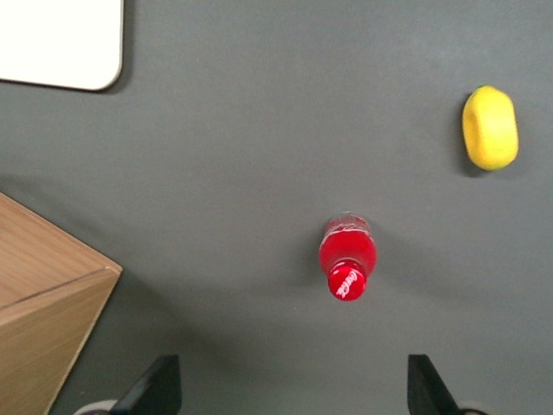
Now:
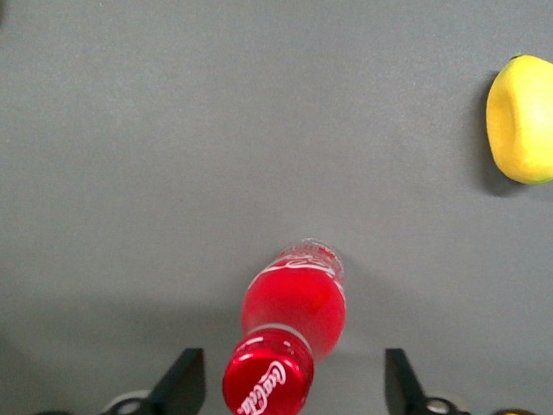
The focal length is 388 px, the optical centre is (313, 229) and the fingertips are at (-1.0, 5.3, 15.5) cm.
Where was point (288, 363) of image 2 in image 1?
[357, 272]
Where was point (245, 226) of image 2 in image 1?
[304, 206]
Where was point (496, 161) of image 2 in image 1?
[469, 155]
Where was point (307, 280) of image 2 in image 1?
[356, 237]
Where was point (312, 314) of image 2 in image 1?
[362, 252]
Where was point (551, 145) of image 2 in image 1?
[500, 147]
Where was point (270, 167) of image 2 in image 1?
[318, 165]
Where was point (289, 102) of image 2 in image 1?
[329, 120]
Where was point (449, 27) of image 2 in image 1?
[436, 63]
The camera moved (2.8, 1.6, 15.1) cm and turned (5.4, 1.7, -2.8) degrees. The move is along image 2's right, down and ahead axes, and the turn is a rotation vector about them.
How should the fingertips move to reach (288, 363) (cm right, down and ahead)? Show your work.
Match in image 1: (357, 272)
Lens distortion: small
Without the rotation = (357, 272) rotated by (-5.4, -1.7, 2.8) degrees = (343, 311)
Shift in x = 343 - 288 = 55 px
Pixels from centre = 343 - 313 = 30 px
Depth = (focal length · move right - pixels from centre · move ahead) / shift = (388 · 2.8 - 30 · 15.1) / 55 = (1086.4 - 453) / 55 = 633.4 / 55 = 11.5 cm
Right of the camera = (x - centre x) · depth / focal length = (288 - 313) · 11.5 / 388 = -0.7 cm
Down from the camera = (y - centre y) · depth / focal length = (363 - 229) · 11.5 / 388 = 4.0 cm
Offset = (right, down, depth) - fingertips = (-0.7, 4.0, 11.5) - (-1.0, 5.3, 15.5) = (0.3, -1.3, -4.0) cm
If I closed now, would that point be between the fingertips? maybe
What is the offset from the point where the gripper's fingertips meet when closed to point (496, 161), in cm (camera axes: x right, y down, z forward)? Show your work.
Match in image 1: (469, 155)
Lens distortion: small
Without the rotation = (469, 155) rotated by (-5.4, -1.7, 2.8) degrees = (456, 200)
Shift in x = 456 - 496 = -40 px
Pixels from centre = 456 - 313 = 143 px
Depth = (focal length · move right - pixels from centre · move ahead) / shift = (388 · 2.8 - 143 · 15.1) / (-40) = (1086.4 - 2159.3) / (-40) = -1072.9 / (-40) = 26.8 cm
Right of the camera = (x - centre x) · depth / focal length = (496 - 313) · 26.8 / 388 = 12.6 cm
Down from the camera = (y - centre y) · depth / focal length = (161 - 229) · 26.8 / 388 = -4.7 cm
Offset = (right, down, depth) - fingertips = (12.6, -4.7, 26.8) - (-1.0, 5.3, 15.5) = (13.6, -10.0, 11.3) cm
If I closed now, would that point be between the fingertips? no
